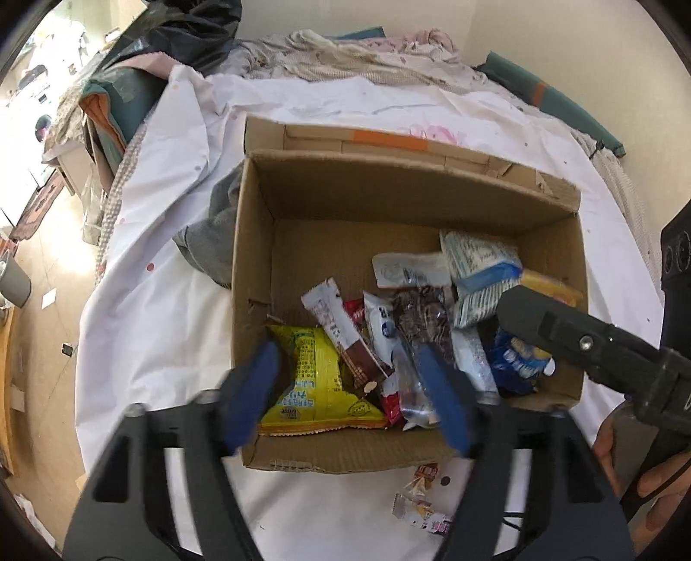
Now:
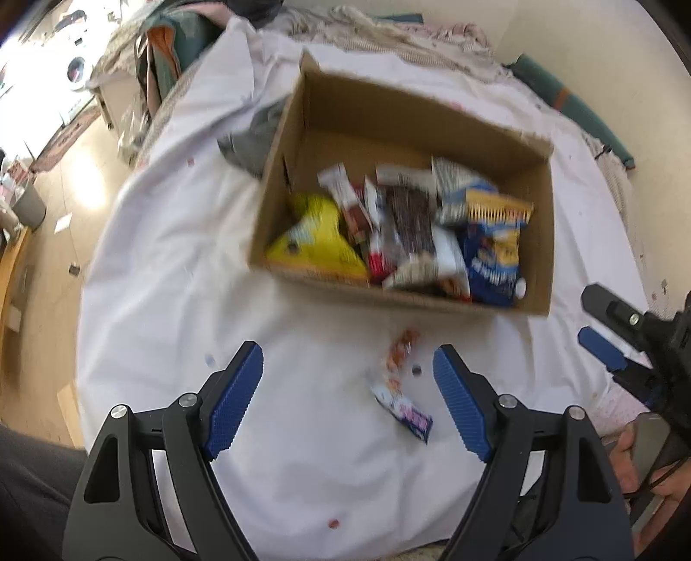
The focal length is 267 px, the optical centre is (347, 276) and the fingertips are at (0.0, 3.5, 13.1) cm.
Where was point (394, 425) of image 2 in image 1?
[428, 536]
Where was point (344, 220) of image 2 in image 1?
[346, 366]
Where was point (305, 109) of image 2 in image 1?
[267, 202]
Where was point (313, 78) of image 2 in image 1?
[266, 165]
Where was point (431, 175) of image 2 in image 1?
[441, 257]
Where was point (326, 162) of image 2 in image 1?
[309, 269]
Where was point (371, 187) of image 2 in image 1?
[372, 306]
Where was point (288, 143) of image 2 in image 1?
[249, 271]
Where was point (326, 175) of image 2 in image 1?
[313, 298]
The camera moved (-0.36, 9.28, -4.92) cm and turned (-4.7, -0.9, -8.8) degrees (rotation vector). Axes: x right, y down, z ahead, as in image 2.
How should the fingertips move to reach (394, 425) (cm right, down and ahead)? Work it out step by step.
In image 1: (428, 536)
Lens distortion: too large to triangulate
Depth by eye ~ 21.4 cm
Right of the camera ~ 4.3 cm
Down from the camera ~ 13.6 cm
Offset = (right, down, depth) - fingertips = (4.3, 13.6, 21.4) - (0.0, 3.5, 13.1) = (4.3, 10.1, 8.3) cm
Would the fingertips close on that exact spot? no
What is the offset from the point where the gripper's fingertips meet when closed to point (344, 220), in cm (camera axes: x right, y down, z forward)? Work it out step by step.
In image 1: (346, 366)
Lens distortion: small
Without the rotation = (346, 366) rotated by (4.7, 0.9, 8.8) degrees = (338, 341)
Disparity in y = 341 - 220 = 121 px
Pixels from centre = 341 - 276 = 65 px
Depth = (focal length * move down - pixels from centre * move ahead) / disparity = (267 * 9.28 - 65 * (-4.92)) / 121 = (2477.76 - (-319.8)) / 121 = 2797.56 / 121 = 23.1 cm
Right of the camera = (x - centre x) * depth / focal length = (344 - 347) * 23.1 / 267 = -0.3 cm
Down from the camera = (y - centre y) * depth / focal length = (220 - 276) * 23.1 / 267 = -4.8 cm
Offset = (right, down, depth) - fingertips = (-0.3, -4.8, 23.1) - (0.0, 3.5, 13.1) = (-0.3, -8.3, 10.0) cm
Would the fingertips close on that exact spot? no
